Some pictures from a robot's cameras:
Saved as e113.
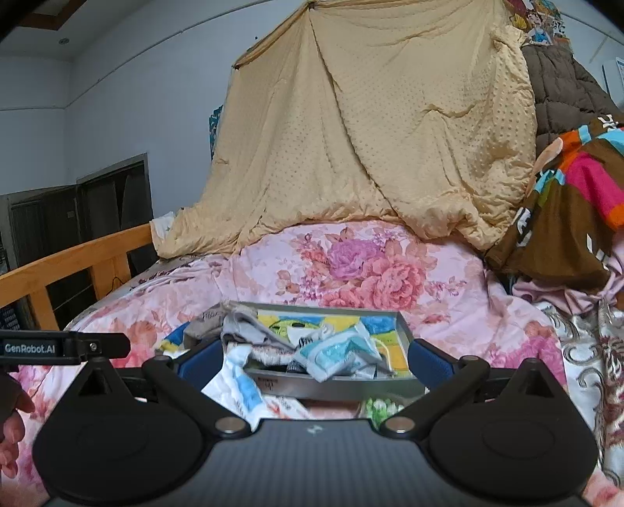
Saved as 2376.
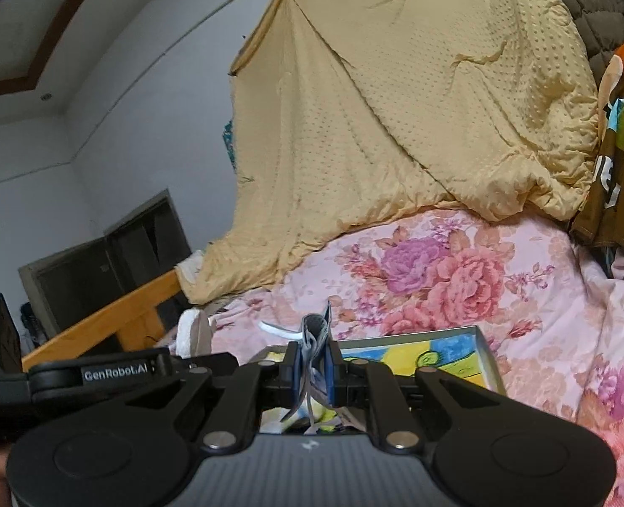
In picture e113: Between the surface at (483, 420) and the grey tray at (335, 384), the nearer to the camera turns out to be the surface at (483, 420).
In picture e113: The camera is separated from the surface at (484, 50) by 65.0 centimeters.
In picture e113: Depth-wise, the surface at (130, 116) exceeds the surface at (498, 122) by 77.5 centimeters.
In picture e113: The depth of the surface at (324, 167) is 84.9 centimeters.
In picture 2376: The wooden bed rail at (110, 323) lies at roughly 56.0 centimeters from the camera.
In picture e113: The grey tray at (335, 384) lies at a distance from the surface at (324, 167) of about 70.2 centimeters.
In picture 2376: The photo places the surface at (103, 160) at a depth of 175.1 centimeters.
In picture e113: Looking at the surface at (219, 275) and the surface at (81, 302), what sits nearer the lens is the surface at (219, 275).
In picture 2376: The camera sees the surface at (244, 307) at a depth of 64.0 centimeters.
